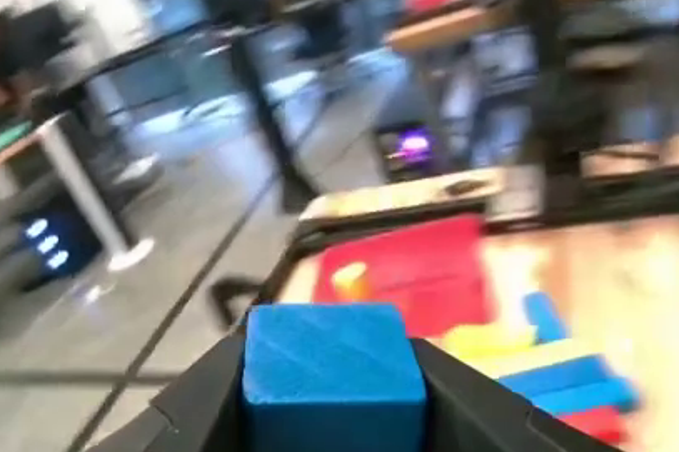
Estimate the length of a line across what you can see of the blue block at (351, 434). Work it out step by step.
Real size: about 2.7 cm
Edges: (247, 434), (422, 434)
Size in pixels = 422 - 247 = 175 px
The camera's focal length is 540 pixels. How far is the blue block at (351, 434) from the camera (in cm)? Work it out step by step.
Depth = focal length * real size / size in pixels = 540 * 2.7 / 175 = 8.3 cm
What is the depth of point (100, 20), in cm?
448.3
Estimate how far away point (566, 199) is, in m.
0.636
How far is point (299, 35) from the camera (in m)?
4.283
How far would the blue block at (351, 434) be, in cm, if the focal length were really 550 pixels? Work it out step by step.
Depth = focal length * real size / size in pixels = 550 * 2.7 / 175 = 8.5 cm
